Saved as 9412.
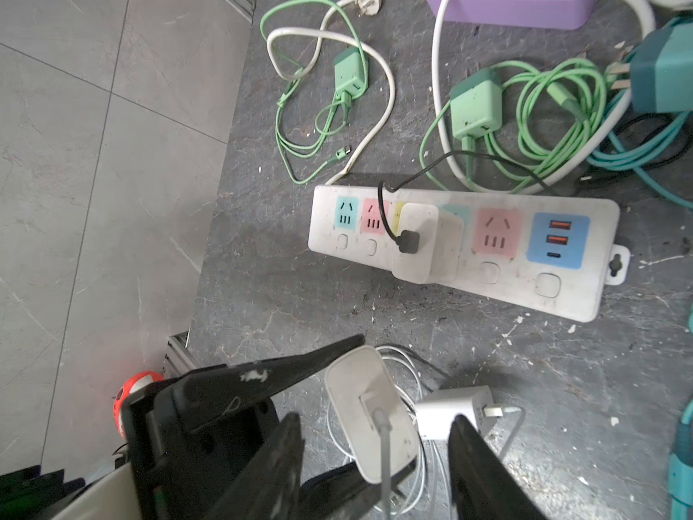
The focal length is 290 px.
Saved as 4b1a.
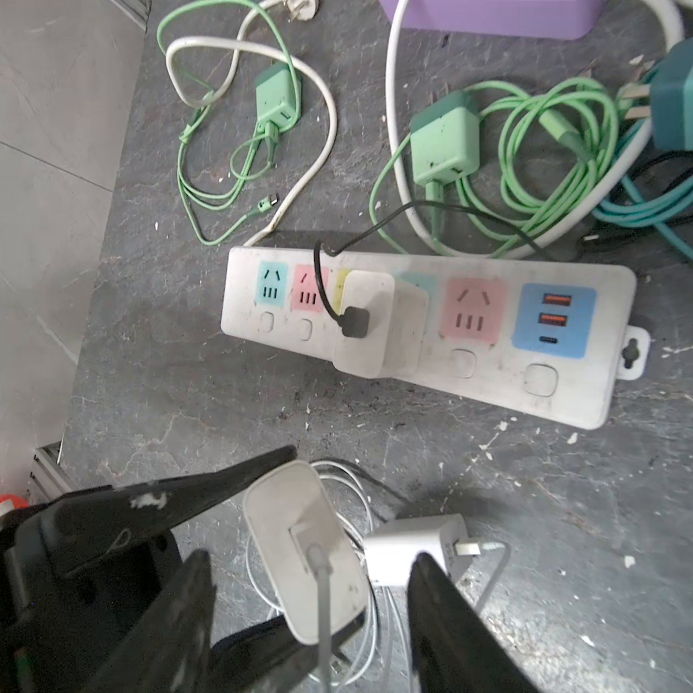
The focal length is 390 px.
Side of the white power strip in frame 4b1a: right.
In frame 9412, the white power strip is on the right.
